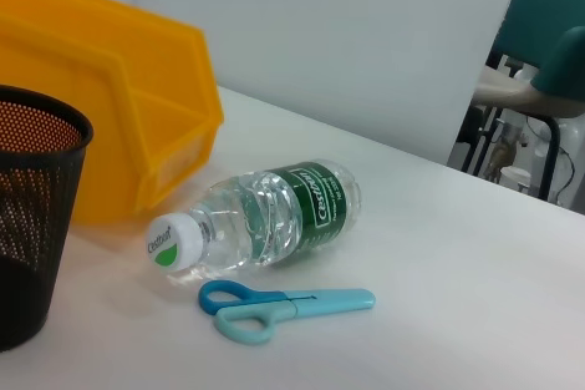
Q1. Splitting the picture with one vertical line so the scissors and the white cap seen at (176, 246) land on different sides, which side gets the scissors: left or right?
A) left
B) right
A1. B

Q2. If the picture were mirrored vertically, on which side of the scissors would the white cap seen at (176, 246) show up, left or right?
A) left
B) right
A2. A

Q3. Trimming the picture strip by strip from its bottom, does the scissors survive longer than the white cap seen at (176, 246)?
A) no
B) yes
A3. A

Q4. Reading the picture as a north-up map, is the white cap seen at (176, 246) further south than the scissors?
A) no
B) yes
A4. A

